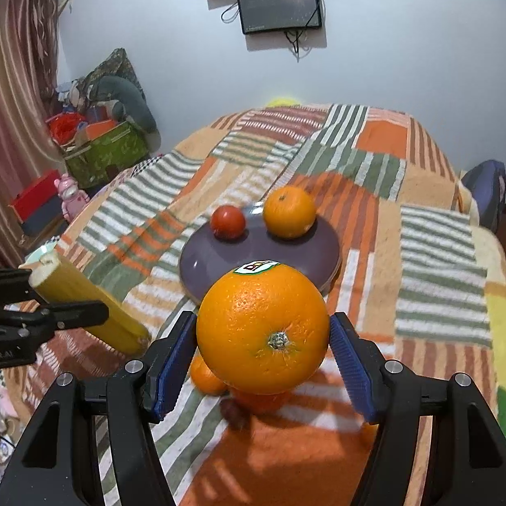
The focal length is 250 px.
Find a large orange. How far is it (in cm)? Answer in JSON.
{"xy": [263, 330], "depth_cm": 9.3}
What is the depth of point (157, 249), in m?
0.352
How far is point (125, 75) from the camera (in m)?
1.129
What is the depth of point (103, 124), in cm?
115.4
